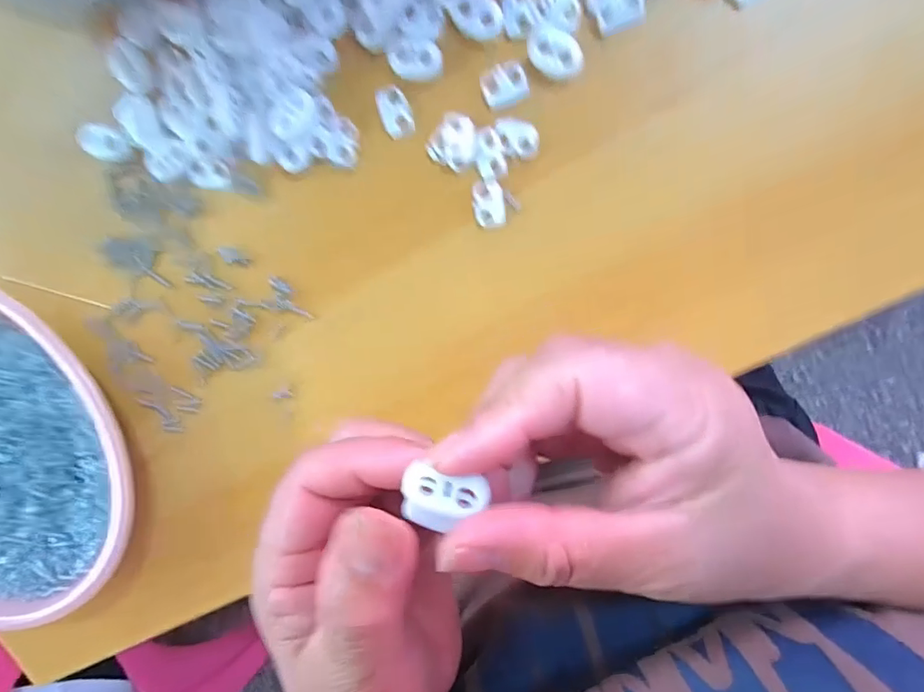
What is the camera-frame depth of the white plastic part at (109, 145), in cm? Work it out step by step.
Edges: (76, 136), (135, 150)
True span parallel to the image plane ≈ 2.8 cm
Apparent span = √((135 - 76)² + (150 - 136)²) = 61 px
Focal length ≈ 500 px
Depth = focal length · true span / apparent span = 500 · 2.8 / 61 = 23.0 cm
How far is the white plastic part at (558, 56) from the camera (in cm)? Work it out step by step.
Edges: (527, 55), (583, 55)
True span parallel to the image plane ≈ 2.3 cm
Apparent span = 583 - 527 = 56 px
Depth = focal length · true span / apparent span = 500 · 2.3 / 56 = 20.5 cm
